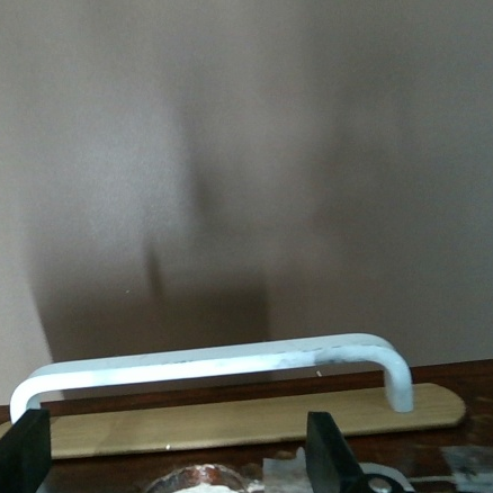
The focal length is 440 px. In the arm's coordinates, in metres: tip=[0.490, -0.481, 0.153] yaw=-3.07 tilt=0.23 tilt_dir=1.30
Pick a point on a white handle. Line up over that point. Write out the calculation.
White handle: at (216, 366)
Going straight down, the gripper lands at: (209, 276)
Error right in the picture ≈ 0.014 m
Error up in the picture ≈ 0.014 m (as if seen from straight overhead; perspective puts the point's pixel below the landing spot)
Picture right, in the arm's axes = (cos(yaw), sin(yaw)) = (cos(-3.07), sin(-3.07)) = (-0.997, -0.072)
Picture up, in the arm's axes = (-sin(yaw), cos(yaw)) = (0.072, -0.997)
Move = error right × picture right + error up × picture up = 0.014 × (-0.997, -0.072) + 0.014 × (0.072, -0.997) = (-0.013, -0.015) m
Target = tip + move = (0.490, -0.481) + (-0.013, -0.015) = (0.477, -0.496) m
Length of the move = √((-0.013)² + (-0.015)²) = 0.01985 m
Lined up to begin with (within 0.02 m)? 0.01985 < 0.02, so yes
